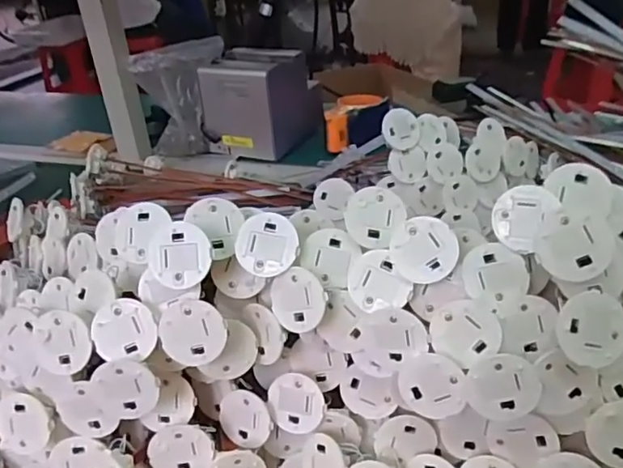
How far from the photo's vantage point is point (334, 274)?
0.343 meters

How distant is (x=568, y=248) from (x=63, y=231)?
0.396m

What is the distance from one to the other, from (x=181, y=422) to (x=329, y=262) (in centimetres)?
13.8

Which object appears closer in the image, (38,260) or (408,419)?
(408,419)

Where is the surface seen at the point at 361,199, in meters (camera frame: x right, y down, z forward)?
(0.031, -0.021, 0.342)

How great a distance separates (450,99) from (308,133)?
0.262 meters

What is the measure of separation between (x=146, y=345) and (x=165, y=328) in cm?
1.9

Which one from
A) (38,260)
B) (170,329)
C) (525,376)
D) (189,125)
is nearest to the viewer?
(525,376)

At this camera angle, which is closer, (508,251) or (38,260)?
(508,251)

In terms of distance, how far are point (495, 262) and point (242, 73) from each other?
596mm

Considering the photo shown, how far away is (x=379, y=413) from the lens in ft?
1.168

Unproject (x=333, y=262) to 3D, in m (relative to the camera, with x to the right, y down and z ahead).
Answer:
(0.014, 0.018, 0.344)

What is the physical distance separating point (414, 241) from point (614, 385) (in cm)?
13.7

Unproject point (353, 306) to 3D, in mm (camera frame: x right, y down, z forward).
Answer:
(25, 44, 331)

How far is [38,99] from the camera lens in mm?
1305

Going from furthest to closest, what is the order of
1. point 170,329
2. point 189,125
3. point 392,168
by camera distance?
point 189,125 → point 392,168 → point 170,329

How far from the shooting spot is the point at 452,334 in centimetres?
31.2

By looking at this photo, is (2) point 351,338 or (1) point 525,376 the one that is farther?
(2) point 351,338

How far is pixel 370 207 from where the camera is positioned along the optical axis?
13.49 inches

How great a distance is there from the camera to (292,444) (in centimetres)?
37.5

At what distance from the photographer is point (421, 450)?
345 millimetres

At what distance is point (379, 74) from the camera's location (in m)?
2.275

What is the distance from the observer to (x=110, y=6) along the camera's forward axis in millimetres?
800
